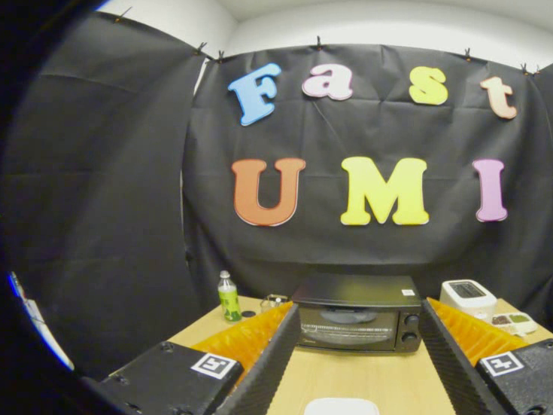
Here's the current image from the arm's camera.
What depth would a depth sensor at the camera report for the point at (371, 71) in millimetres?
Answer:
934
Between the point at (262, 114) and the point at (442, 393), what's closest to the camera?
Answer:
point at (442, 393)
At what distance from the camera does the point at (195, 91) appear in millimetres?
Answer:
1101
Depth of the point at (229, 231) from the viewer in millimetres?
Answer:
1028
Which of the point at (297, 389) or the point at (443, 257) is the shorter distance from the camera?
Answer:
point at (297, 389)
